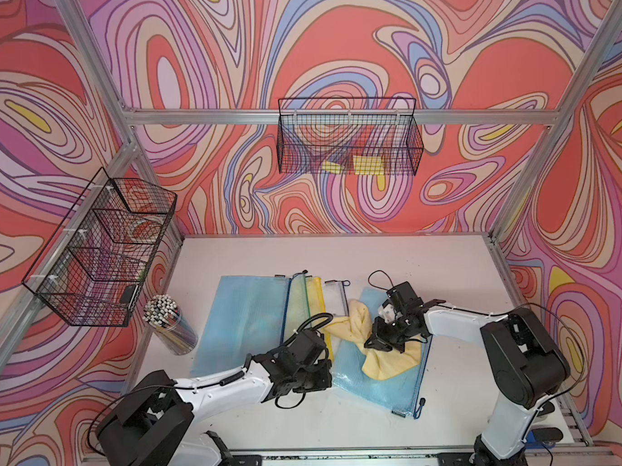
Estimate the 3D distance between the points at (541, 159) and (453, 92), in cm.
35.6
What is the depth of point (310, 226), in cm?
124.4
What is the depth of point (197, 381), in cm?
50.2
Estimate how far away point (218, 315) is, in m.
1.016
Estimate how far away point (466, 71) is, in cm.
85.5
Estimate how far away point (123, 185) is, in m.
0.945
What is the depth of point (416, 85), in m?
0.883
